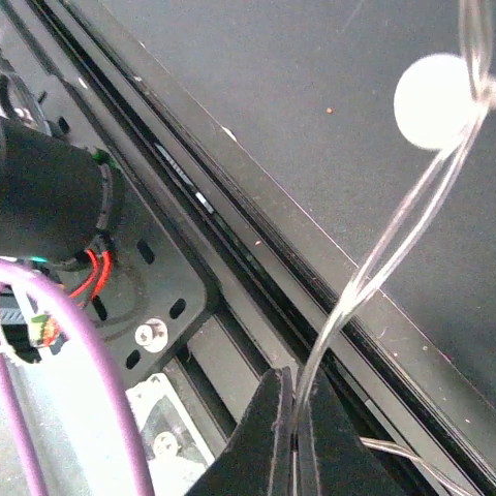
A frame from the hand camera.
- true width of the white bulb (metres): 0.028
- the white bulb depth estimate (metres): 0.152
